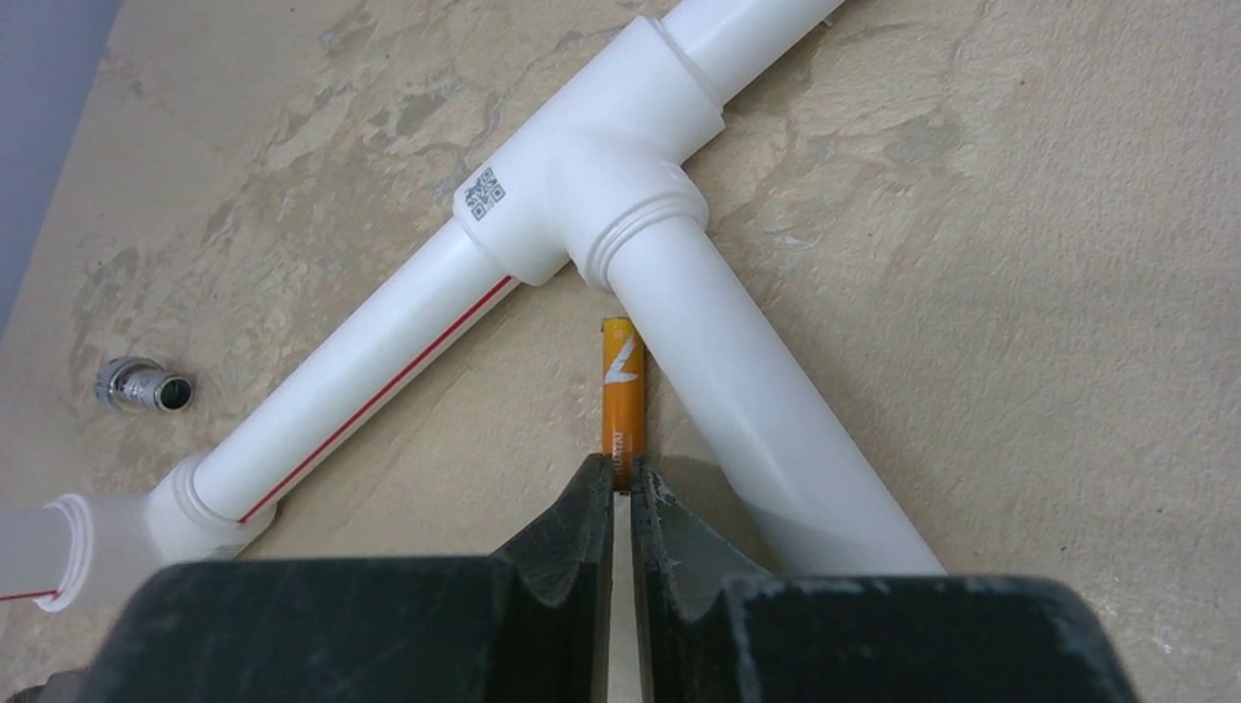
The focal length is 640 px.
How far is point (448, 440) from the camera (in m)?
0.19
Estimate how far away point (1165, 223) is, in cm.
12.1
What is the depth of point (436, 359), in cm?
19.8
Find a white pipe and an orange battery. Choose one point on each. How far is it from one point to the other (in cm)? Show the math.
White pipe: at (833, 523), depth: about 11.6 cm
Orange battery: at (622, 343), depth: about 15.6 cm
Offset in the image plane: about 5.2 cm
Depth offset = 15.6 - 11.6 = 4.0 cm
Total distance = sqrt(offset in the image plane^2 + depth offset^2) = sqrt(5.2^2 + 4.0^2) = 6.6 cm
